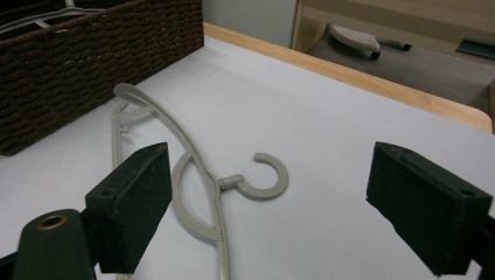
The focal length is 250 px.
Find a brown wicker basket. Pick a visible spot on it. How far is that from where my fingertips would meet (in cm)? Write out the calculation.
Where the fingertips would meet: at (267, 154), depth ≈ 11.2 cm
Brown wicker basket: at (65, 61), depth ≈ 30.9 cm
Ahead = object depth - fingertip depth = 30.9 - 11.2 = 19.7 cm
Right of the fingertips ≈ -23.1 cm
Down from the fingertips ≈ -10.3 cm
Total distance = √(ahead² + right² + down²) = √(19.7² + (-23.1)² + (-10.3)²) = 32.1 cm
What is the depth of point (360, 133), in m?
0.352
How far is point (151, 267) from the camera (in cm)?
22.1
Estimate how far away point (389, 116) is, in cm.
38.0
